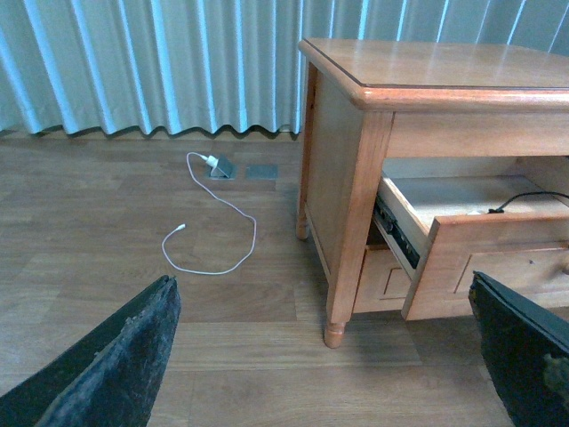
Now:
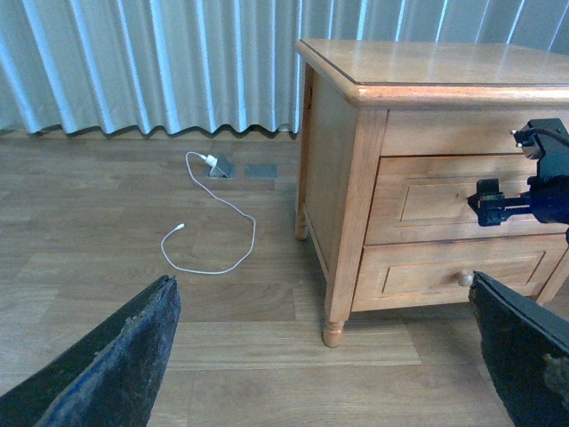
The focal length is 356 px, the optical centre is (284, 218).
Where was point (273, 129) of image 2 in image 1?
[274, 129]
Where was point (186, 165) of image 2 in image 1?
[187, 166]
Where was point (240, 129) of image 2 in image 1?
[241, 129]
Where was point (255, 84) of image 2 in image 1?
[256, 84]
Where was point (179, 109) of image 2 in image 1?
[180, 110]
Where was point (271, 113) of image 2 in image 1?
[272, 113]
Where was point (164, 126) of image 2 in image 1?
[165, 127]
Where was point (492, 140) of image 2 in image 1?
[498, 143]
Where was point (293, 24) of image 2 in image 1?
[294, 25]
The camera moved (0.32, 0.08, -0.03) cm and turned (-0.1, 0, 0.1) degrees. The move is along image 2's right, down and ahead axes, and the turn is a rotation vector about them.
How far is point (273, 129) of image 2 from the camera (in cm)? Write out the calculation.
Match in image 1: (274, 129)
Lens distortion: small
Without the rotation = (274, 129) rotated by (0.1, 0, -0.1) degrees = (274, 128)
Shift in x = 274 - 273 = 1 px, too small to triangulate
Depth ≈ 167.6 cm
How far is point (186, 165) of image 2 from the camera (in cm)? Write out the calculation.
Match in image 1: (187, 166)
Lens distortion: small
Without the rotation = (187, 166) rotated by (0.1, 0, -0.1) degrees = (187, 166)
Shift in x = 187 - 186 = 1 px, too small to triangulate
Depth ≈ 140.6 cm
